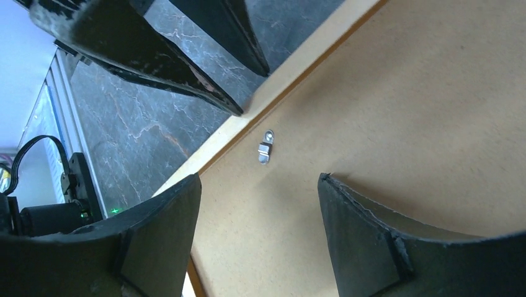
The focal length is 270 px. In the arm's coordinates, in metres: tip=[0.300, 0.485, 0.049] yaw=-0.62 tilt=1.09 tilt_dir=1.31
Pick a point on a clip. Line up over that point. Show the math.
Clip: at (265, 147)
Spot straight below the gripper: (283, 178)
Error right in the image ≈ -0.012 m
Error up in the image ≈ 0.021 m
Image right, in the arm's axes = (cos(yaw), sin(yaw)) = (cos(-0.62), sin(-0.62)) = (0.814, -0.581)
Image up, in the arm's axes = (-sin(yaw), cos(yaw)) = (0.581, 0.814)
Move = error right * image right + error up * image up = -0.012 * (0.814, -0.581) + 0.021 * (0.581, 0.814) = (0.002, 0.024) m
Goal = tip + move = (0.300, 0.485) + (0.002, 0.024) = (0.302, 0.509) m
Length of the move = sqrt(0.002^2 + 0.024^2) = 0.024 m
Already lined up (within 0.02 m)? 0.024 >= 0.02, so no
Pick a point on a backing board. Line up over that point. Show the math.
Backing board: at (403, 124)
Spot straight below the gripper: (283, 178)
Error right in the image ≈ 0.070 m
Error up in the image ≈ 0.027 m
Image right, in the arm's axes = (cos(yaw), sin(yaw)) = (cos(-0.62), sin(-0.62)) = (0.814, -0.581)
Image up, in the arm's axes = (-sin(yaw), cos(yaw)) = (0.581, 0.814)
Move = error right * image right + error up * image up = 0.070 * (0.814, -0.581) + 0.027 * (0.581, 0.814) = (0.073, -0.019) m
Goal = tip + move = (0.300, 0.485) + (0.073, -0.019) = (0.373, 0.466) m
Length of the move = sqrt(0.073^2 + (-0.019)^2) = 0.075 m
Already lined up (within 0.02 m)? 0.075 >= 0.02, so no
